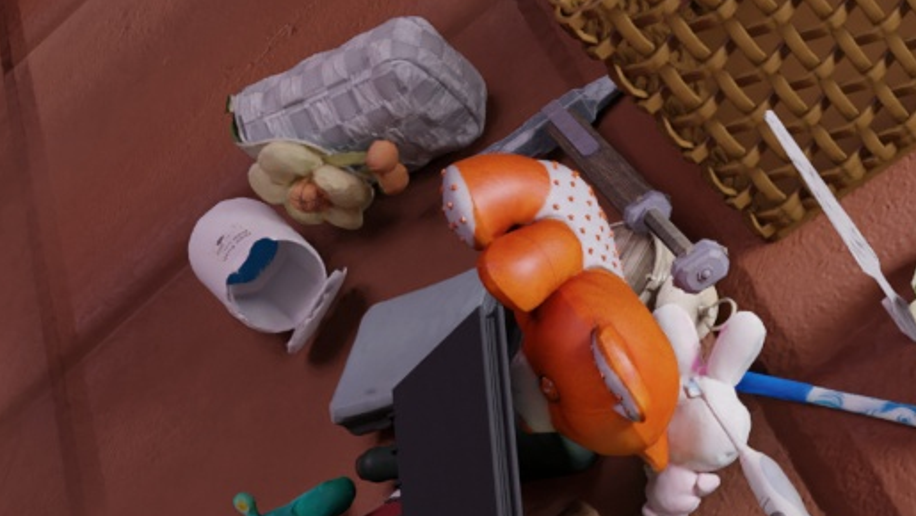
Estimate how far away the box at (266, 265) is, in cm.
117.7
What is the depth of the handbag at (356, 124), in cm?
117.1
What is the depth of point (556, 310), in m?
0.831
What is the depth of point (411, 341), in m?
1.035
